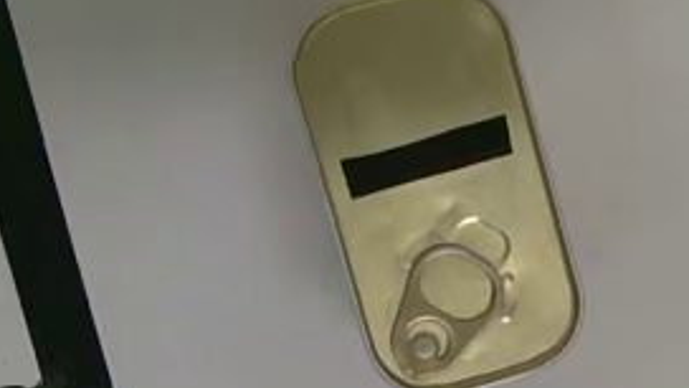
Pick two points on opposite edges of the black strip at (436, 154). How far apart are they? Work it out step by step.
Actual size: about 4.2 cm
Endpoints: (347, 179), (508, 134)
Size in the image = sqrt((508 - 347)^2 + (179 - 134)^2) = 167 px
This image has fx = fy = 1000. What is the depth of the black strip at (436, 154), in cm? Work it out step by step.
Depth = focal length * actual size / size in the image = 1000 * 4.2 / 167 = 25.1 cm
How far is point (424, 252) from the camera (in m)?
0.250
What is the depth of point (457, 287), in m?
0.252
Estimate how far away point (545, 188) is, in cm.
25.4
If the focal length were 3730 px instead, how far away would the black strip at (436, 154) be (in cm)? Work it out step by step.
Depth = focal length * actual size / size in the image = 3730 * 4.2 / 167 = 93.8 cm
